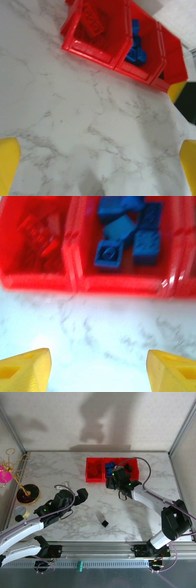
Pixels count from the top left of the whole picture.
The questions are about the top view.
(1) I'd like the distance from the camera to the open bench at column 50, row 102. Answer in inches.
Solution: 10.8 inches
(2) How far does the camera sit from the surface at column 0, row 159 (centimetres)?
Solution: 7.9 centimetres
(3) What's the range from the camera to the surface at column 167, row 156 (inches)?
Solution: 16.6 inches
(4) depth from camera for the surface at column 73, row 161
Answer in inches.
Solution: 10.6 inches
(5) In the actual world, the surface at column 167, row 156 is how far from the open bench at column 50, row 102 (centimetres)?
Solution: 33.9 centimetres
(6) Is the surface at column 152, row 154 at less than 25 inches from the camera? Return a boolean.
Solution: true
